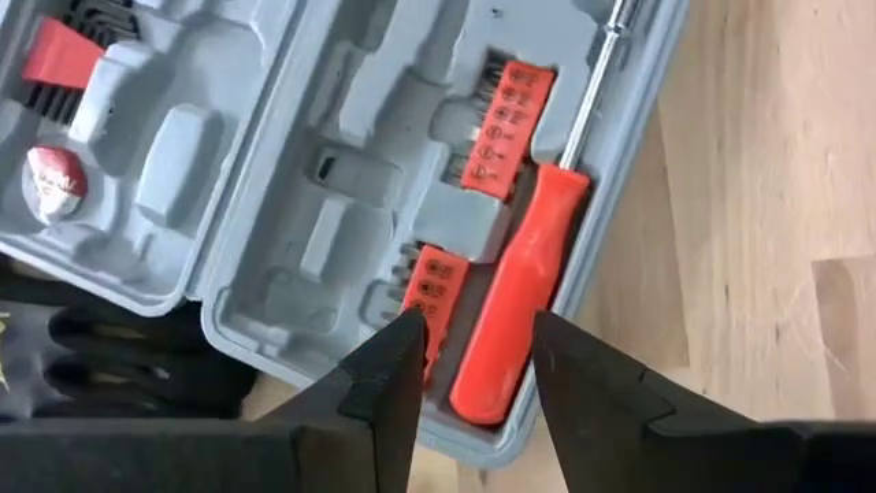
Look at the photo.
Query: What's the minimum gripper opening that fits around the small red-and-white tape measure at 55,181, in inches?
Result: 0.8 in.
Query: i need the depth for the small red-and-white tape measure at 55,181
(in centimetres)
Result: 18.4 cm.
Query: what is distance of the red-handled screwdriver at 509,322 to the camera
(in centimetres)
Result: 14.5 cm.
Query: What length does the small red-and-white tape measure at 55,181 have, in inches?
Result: 1.2 in.
